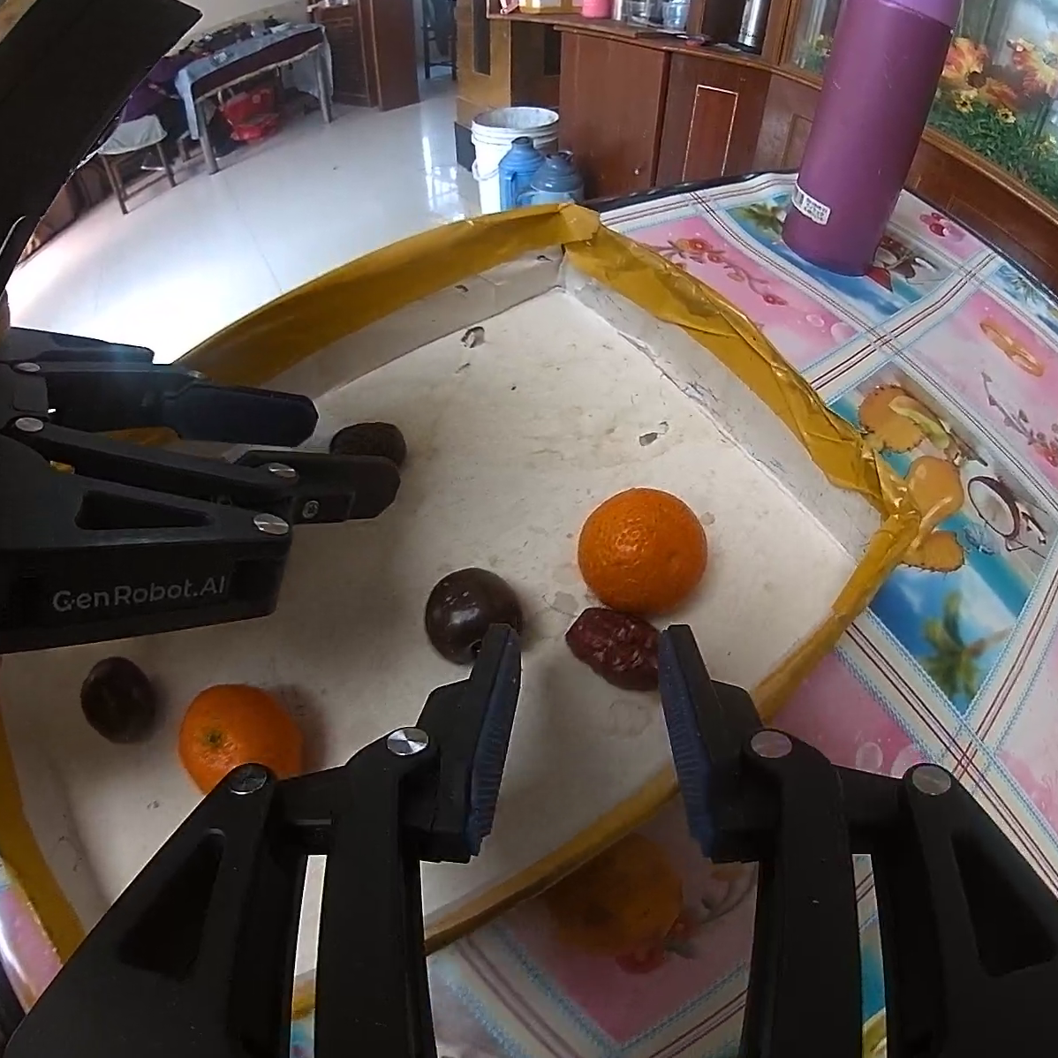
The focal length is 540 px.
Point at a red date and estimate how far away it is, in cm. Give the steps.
Location: (609, 641)
Edges: (605, 679), (625, 613)
Size in the image = √((625 − 605)² + (679 − 613)²) = 69 px
Actual size ≈ 1.9 cm
Distance = focal length × actual size / size in the image = 540 × 1.9 / 69 = 14.9 cm
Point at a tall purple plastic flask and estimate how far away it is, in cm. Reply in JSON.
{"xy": [884, 86], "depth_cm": 18.7}
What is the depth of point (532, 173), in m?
1.325
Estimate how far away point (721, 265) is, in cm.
27.4
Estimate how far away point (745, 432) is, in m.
0.187
